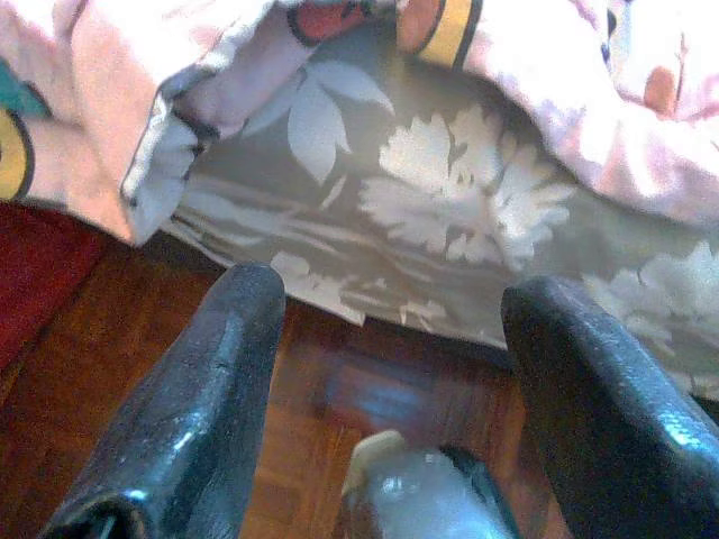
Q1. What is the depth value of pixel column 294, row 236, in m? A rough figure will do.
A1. 0.34m

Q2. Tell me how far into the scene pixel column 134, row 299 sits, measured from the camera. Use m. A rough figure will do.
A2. 0.59m

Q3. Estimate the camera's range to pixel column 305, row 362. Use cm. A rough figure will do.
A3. 59cm

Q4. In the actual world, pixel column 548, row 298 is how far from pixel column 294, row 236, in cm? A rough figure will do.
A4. 27cm

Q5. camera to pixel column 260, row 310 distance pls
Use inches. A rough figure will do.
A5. 3in

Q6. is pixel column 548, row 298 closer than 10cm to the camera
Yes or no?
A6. yes

